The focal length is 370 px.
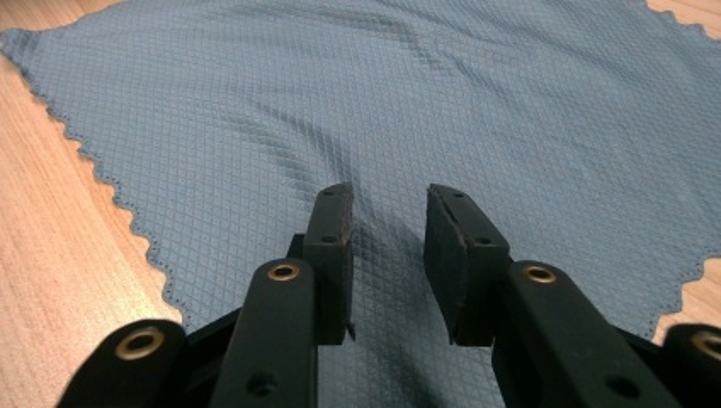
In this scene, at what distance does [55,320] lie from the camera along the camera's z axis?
0.333ft

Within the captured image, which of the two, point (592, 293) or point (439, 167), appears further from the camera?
point (439, 167)

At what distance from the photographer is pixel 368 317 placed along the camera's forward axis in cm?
10.2

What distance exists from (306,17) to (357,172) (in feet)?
0.302

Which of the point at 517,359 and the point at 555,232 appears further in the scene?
the point at 555,232

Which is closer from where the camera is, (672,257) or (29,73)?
(672,257)

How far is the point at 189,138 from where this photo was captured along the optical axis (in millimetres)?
135

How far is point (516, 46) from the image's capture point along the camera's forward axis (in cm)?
16.2

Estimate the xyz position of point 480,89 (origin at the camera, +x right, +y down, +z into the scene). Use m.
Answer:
(0.048, -0.046, 0.148)

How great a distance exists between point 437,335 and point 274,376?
0.064 metres

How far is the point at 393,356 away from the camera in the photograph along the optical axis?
9.7cm

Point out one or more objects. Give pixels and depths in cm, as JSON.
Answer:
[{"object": "faintly wrinkled cloth", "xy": [476, 102], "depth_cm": 14.4}]

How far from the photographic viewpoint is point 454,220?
0.080m

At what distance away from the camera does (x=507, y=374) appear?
0.065 metres

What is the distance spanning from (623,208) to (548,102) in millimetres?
49

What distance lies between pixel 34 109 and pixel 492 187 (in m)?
0.174

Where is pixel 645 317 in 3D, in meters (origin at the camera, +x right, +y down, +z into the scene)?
(0.080, 0.032, 0.102)

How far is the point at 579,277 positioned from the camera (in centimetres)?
10.8
